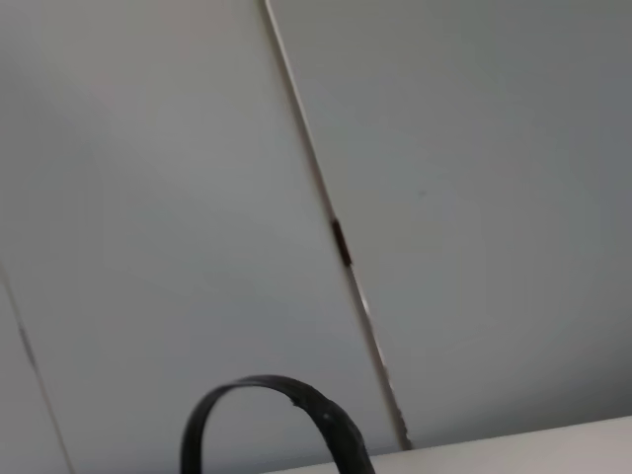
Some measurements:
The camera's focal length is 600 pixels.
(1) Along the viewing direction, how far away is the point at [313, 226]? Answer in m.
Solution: About 0.540 m.
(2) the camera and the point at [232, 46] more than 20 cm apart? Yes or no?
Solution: Yes.
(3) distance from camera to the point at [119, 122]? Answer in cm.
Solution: About 58.8 cm.
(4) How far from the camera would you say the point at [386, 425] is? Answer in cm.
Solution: About 54.6 cm.
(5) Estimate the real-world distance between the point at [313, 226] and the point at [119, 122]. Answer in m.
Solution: About 0.221 m.
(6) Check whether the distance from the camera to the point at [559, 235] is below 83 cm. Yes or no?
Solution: Yes.
